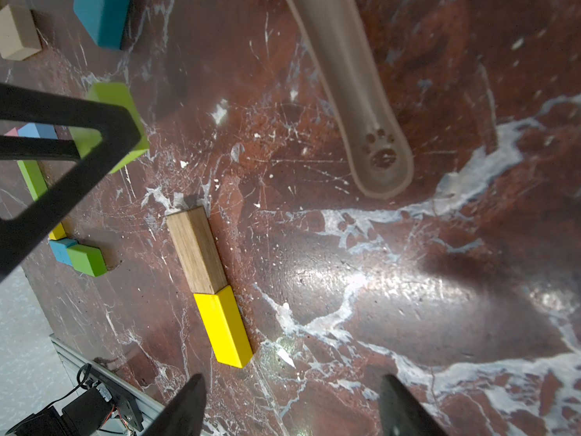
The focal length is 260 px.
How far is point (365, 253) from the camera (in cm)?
13.6
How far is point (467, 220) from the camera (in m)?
0.107
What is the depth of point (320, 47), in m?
0.097
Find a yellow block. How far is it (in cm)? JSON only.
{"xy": [224, 325], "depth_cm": 20.0}
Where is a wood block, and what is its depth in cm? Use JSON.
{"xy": [196, 253], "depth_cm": 18.9}
